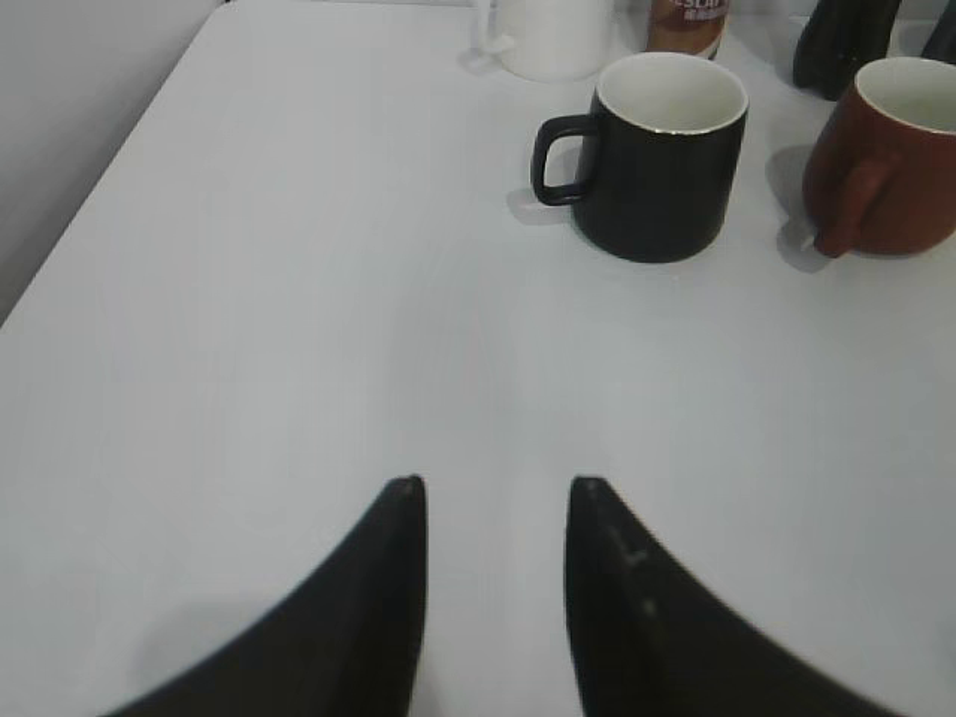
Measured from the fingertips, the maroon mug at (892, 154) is 356mm away.
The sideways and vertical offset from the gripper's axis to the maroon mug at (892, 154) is 207mm to the right and 25mm up.
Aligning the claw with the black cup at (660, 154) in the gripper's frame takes 89mm to the right and 26mm up.
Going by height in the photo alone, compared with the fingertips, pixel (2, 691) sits lower.
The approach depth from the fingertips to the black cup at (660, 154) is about 285mm.
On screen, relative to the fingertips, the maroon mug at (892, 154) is higher.
